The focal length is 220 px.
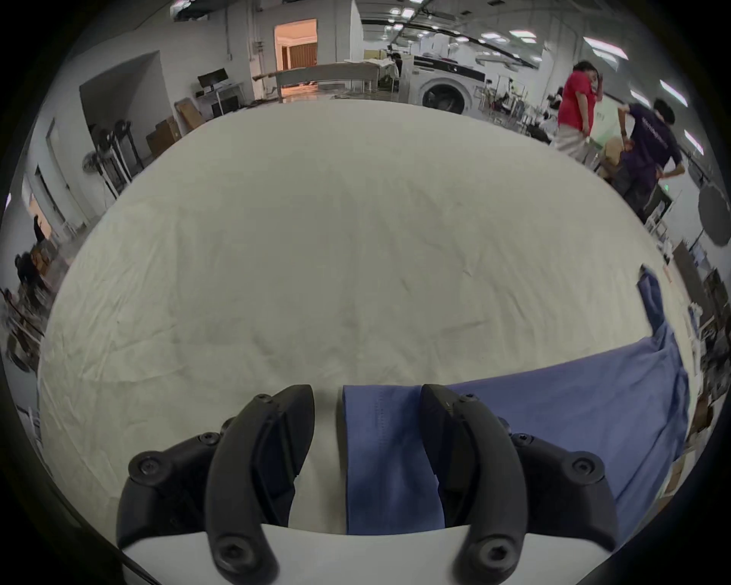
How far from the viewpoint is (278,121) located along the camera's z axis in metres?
0.349

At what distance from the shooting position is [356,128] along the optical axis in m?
0.311

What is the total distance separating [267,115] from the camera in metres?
0.388

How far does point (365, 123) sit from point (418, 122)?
0.126 meters

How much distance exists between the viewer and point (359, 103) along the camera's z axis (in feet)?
1.465

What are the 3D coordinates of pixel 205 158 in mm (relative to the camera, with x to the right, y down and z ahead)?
(-288, -240, 264)

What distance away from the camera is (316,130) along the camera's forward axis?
11.90 inches

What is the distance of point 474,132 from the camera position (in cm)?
38.4

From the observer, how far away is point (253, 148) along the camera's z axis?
0.887 feet

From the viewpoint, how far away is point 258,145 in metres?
0.275

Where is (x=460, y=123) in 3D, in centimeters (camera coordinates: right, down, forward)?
(24.8, -44.4, 41.5)

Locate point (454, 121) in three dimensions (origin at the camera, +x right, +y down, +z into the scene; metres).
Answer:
(0.232, -0.450, 0.418)

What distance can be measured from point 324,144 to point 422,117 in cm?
30.5

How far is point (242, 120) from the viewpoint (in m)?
0.384
